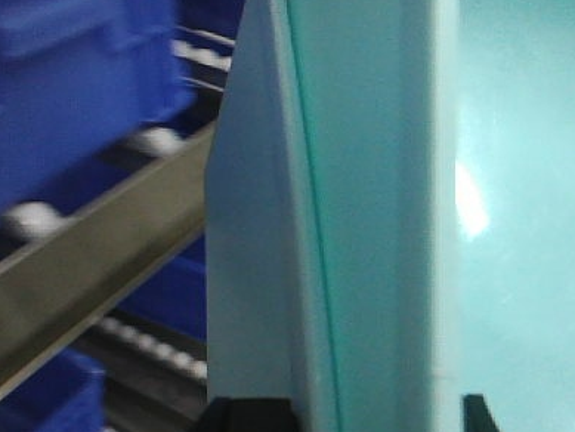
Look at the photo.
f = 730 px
distance from camera to the teal bin wall at x=365, y=206 in inches?
4.3 inches.

How far is the point at x=445, y=318 located from the teal bin wall at x=365, y=206 in inches?
1.1 inches.

Compare the depth of the point at x=405, y=191 and the point at x=62, y=295; which is closer to the camera?
The point at x=405, y=191.

What distance separates the point at x=280, y=142 from the camera in inches?
5.5 inches.

closer to camera: the point at x=127, y=105 or the point at x=37, y=238?
The point at x=37, y=238.

